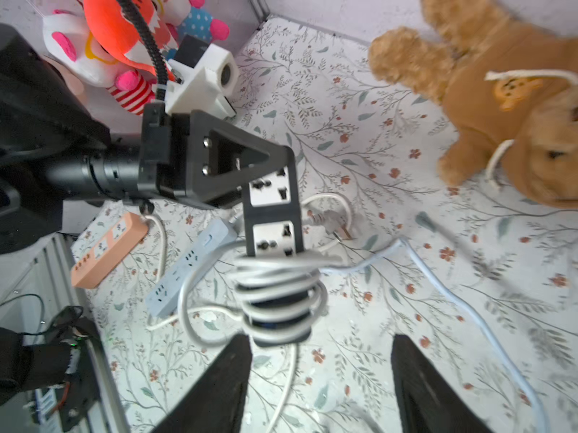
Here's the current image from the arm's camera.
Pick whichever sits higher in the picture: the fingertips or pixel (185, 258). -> pixel (185, 258)
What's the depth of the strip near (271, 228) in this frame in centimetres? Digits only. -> 20.2
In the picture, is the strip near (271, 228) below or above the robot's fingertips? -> above
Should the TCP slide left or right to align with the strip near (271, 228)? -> left
